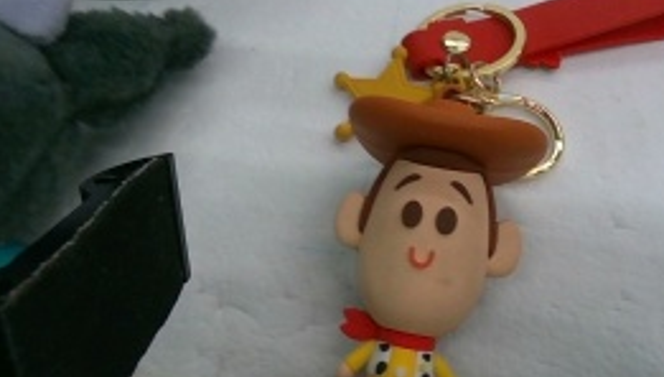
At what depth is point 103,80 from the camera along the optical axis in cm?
12.1

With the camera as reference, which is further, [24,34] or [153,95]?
[153,95]

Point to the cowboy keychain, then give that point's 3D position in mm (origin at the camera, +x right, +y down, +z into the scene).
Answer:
(428, 256), at (17, 12, 97)

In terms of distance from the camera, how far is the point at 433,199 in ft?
0.327

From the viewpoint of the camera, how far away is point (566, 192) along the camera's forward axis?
0.125m

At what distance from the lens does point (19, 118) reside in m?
0.105

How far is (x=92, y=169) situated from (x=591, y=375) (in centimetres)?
11.7

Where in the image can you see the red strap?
(647, 6)

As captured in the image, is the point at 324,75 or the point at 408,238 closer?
the point at 408,238

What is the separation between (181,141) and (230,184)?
0.019 metres

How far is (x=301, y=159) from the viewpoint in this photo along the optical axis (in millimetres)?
137

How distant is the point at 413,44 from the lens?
0.471ft

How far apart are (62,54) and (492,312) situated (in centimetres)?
10.4

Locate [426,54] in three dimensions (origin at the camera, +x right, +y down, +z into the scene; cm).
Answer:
(2.5, -3.5, 14.0)

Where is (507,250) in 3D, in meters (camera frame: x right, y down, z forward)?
(0.034, 0.012, 0.105)

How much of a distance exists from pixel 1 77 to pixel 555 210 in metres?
0.114

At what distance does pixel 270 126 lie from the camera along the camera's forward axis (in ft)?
0.467

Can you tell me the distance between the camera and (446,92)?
0.450ft

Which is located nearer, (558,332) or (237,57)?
(558,332)
